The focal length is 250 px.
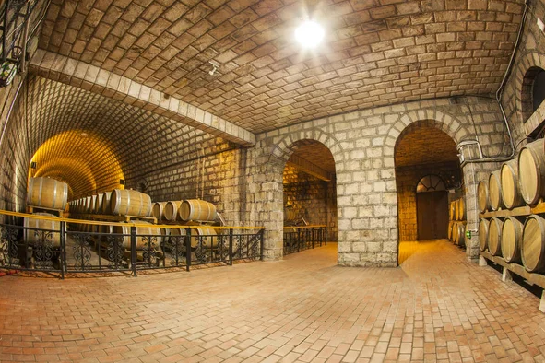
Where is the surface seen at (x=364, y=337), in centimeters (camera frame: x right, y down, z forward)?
(92, 155, 252)

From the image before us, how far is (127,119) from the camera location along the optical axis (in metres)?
11.0

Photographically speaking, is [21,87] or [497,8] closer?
[497,8]

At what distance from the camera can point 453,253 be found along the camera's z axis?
7097mm

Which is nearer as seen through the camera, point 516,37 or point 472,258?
point 516,37

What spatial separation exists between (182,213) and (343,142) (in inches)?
213

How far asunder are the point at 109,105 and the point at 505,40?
12.0 meters

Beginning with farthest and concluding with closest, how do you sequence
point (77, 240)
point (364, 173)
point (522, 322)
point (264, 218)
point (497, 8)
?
point (264, 218) > point (364, 173) > point (77, 240) > point (497, 8) > point (522, 322)

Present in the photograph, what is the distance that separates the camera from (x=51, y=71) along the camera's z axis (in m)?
4.51

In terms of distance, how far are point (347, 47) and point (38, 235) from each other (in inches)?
259

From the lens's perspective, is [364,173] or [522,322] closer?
[522,322]

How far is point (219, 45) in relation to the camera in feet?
14.4

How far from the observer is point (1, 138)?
13.0 ft

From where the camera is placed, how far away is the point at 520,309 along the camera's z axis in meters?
2.92

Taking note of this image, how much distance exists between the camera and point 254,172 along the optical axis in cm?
849

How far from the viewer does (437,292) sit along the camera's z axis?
12.8 feet

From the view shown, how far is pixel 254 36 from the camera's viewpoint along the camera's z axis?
4.16 metres

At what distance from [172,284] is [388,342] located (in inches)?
143

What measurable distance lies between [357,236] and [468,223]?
252cm

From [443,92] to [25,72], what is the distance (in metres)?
8.31

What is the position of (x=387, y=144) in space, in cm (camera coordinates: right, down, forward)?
(299, -97, 660)

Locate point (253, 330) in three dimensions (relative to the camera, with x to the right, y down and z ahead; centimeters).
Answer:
(-20, 158, 268)

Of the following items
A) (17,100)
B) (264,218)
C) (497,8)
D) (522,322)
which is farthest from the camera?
(264,218)
